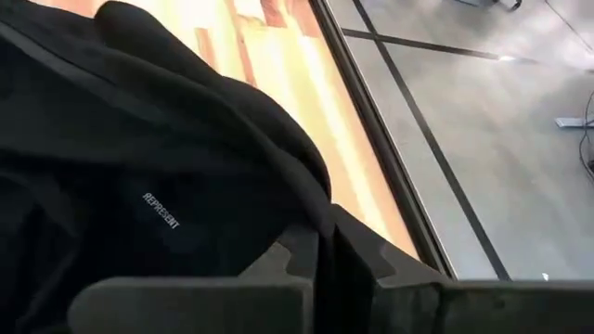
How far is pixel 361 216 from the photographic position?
1.103 ft

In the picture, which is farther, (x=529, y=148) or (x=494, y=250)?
(x=529, y=148)

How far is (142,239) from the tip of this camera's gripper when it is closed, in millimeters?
106

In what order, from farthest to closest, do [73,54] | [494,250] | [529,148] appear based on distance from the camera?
[529,148] → [494,250] → [73,54]

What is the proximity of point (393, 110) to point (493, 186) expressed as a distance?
70.1 centimetres

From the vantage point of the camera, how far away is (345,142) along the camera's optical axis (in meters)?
0.388

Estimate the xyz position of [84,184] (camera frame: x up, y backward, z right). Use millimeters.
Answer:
(-9, -163, -117)

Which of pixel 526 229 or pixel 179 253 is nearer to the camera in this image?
pixel 179 253

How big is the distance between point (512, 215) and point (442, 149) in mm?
502

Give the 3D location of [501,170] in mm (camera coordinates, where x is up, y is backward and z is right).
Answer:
(-14, -1765, 1208)

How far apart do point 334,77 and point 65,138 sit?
36.1 centimetres

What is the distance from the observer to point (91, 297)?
3.3 cm

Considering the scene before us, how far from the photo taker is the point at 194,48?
38.3 cm

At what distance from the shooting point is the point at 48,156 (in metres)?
0.160

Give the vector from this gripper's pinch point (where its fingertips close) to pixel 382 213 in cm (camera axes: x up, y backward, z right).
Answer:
(-3.5, -23.8, 8.8)

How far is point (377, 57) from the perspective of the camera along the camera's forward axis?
2.042 metres

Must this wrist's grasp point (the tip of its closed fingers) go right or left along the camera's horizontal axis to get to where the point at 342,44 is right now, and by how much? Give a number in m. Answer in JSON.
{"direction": "right", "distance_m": 0.063}

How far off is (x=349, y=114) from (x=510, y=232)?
5.137 feet

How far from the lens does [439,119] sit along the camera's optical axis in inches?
72.44

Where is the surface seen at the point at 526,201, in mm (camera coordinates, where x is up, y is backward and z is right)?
(-193, -1689, 1300)

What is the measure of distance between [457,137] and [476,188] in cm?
34.4

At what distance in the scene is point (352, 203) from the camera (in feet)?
1.119

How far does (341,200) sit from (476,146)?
1810 mm

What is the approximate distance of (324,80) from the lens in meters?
0.438

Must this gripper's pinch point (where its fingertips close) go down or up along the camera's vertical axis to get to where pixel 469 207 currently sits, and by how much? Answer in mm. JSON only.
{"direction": "down", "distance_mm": 188}

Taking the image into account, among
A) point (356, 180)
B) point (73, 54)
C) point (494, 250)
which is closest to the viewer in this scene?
point (73, 54)
